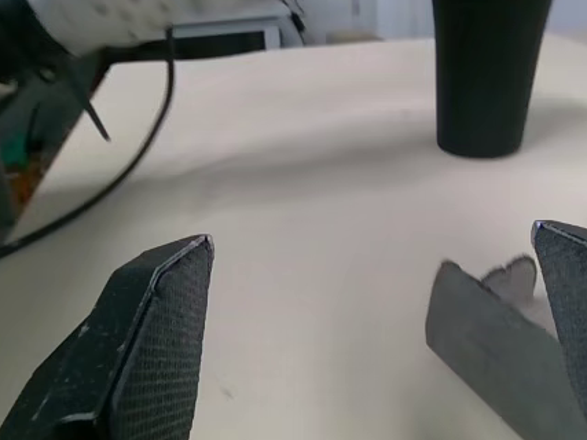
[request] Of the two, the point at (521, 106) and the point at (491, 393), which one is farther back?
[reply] The point at (521, 106)
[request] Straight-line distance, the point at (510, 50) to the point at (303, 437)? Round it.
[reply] 26 cm
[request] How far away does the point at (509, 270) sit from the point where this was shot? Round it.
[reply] 20 cm
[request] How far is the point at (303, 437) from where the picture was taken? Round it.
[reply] 18 cm
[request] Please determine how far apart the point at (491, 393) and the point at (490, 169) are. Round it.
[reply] 20 cm
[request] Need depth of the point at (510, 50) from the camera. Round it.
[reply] 32 cm
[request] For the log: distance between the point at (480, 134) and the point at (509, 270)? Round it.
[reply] 17 cm
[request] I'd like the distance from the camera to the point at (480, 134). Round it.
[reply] 35 cm
